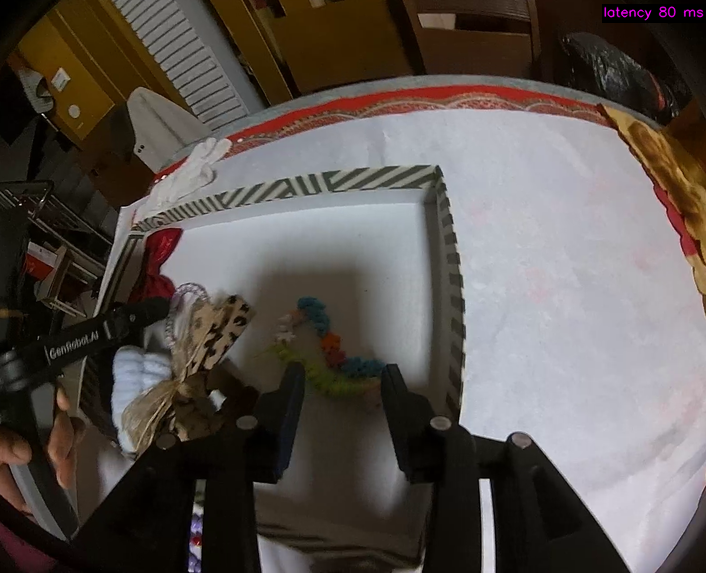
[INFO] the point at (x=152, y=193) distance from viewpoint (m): 0.32
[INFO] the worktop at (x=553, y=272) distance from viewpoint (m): 0.15
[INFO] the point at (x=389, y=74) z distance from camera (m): 0.59
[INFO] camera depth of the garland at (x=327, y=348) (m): 0.16
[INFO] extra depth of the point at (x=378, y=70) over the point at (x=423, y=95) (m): 0.31
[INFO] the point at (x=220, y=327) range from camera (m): 0.17
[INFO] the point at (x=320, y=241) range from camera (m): 0.20
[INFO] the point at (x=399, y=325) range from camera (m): 0.16
